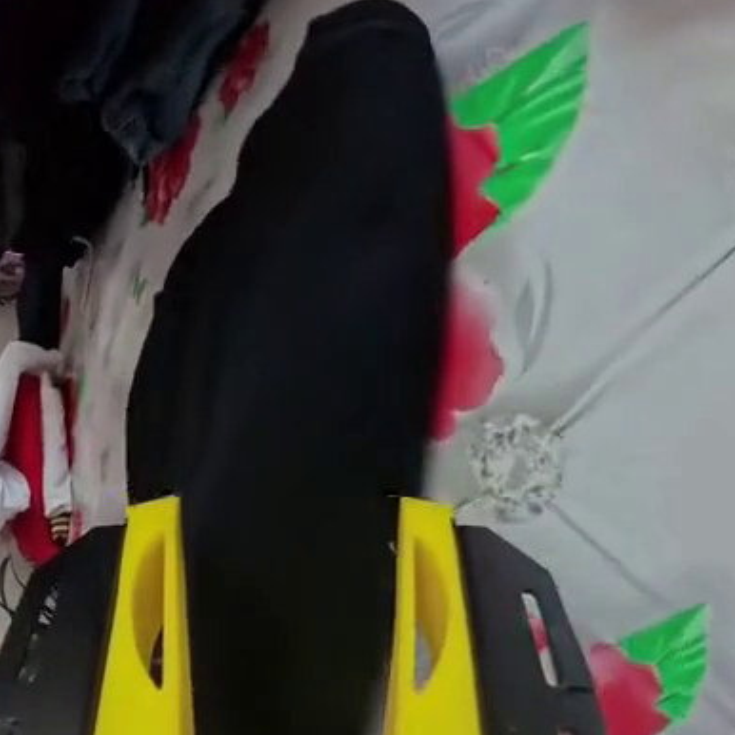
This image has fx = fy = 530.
Query: Depth estimate for the point at x=233, y=143, please. Roughly is fine. Say it as you would aloud.
Result: Forty centimetres
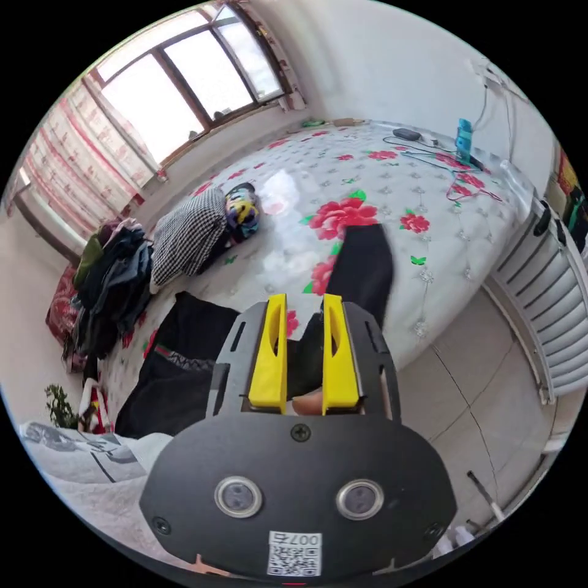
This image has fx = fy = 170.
Query: Depth estimate for the point at x=364, y=370, please. Roughly is fine. Say it as you would aloud.
Result: Seven centimetres
